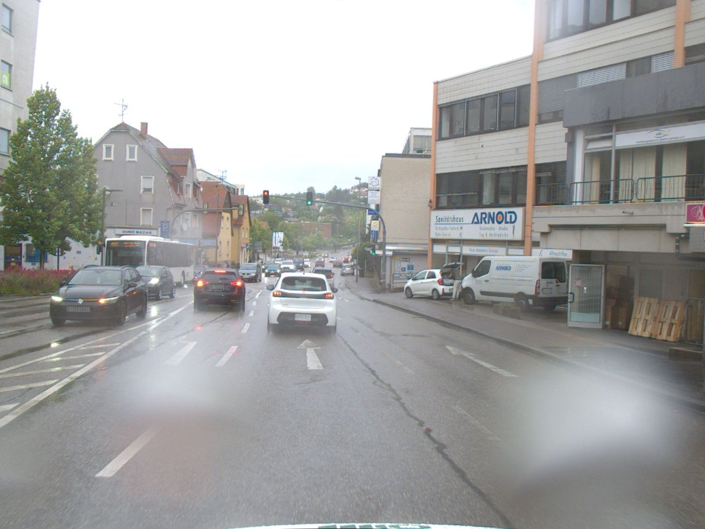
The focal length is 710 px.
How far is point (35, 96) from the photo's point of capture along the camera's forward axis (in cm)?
4580

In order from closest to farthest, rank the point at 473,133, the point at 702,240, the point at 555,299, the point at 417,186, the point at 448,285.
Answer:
the point at 702,240, the point at 555,299, the point at 448,285, the point at 473,133, the point at 417,186

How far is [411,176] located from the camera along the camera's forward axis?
60.9 m

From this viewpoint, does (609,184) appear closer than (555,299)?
Yes

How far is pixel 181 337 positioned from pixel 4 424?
29.2ft

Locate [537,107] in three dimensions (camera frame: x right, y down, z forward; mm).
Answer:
(8800, -7140, 34058)

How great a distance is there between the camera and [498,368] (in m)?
12.4

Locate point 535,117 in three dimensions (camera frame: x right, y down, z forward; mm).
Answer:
(8716, -6678, 34134)

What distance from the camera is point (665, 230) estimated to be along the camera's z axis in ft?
67.3

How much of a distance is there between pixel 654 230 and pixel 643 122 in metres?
4.44

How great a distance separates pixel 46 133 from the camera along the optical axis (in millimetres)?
44677

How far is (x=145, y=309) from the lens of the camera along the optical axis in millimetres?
21113

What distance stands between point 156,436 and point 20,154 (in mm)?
43025

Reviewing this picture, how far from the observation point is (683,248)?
65.9 ft

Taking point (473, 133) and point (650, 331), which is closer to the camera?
point (650, 331)

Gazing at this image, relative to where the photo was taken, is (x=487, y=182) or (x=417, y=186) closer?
(x=487, y=182)

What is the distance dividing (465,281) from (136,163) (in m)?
42.7

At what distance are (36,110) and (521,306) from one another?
1310 inches

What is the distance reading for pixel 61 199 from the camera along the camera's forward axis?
45858mm

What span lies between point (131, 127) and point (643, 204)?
188 feet

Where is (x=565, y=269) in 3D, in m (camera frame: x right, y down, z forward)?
(9.19, 0.22, 30.86)

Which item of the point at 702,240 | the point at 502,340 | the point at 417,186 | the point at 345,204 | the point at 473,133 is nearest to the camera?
the point at 502,340

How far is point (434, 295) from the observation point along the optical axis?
3623cm
